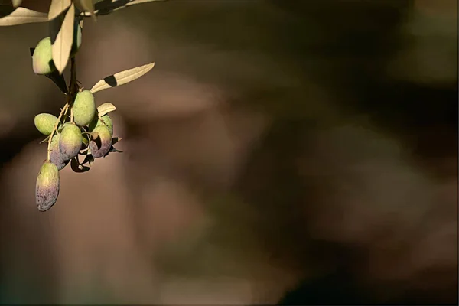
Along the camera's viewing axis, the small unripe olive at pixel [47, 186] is 0.33 metres out.
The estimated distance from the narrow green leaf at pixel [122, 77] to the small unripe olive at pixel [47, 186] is 0.06 metres.
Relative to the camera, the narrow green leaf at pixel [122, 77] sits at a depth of 0.35 metres.
